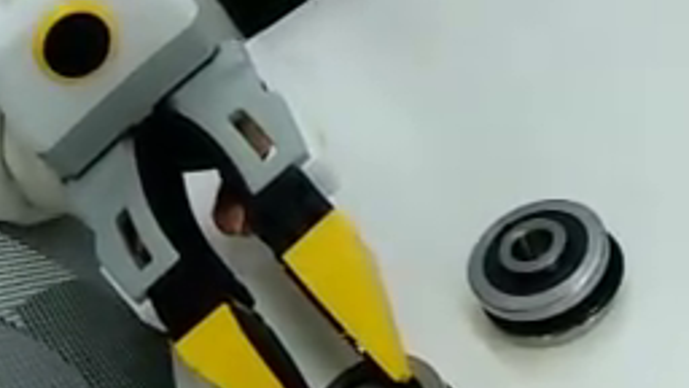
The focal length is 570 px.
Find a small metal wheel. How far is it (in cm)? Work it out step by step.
Position in the image: (550, 265)
Endpoints: (485, 313), (606, 232)
Apparent span = √((606 − 485)² + (313 − 232)²) = 146 px
True span ≈ 4.1 cm
Distance from the camera = focal length × true span / apparent span = 570 × 4.1 / 146 = 16.0 cm
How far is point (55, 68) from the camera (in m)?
0.140
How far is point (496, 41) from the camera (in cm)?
31.7
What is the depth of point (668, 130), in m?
0.191
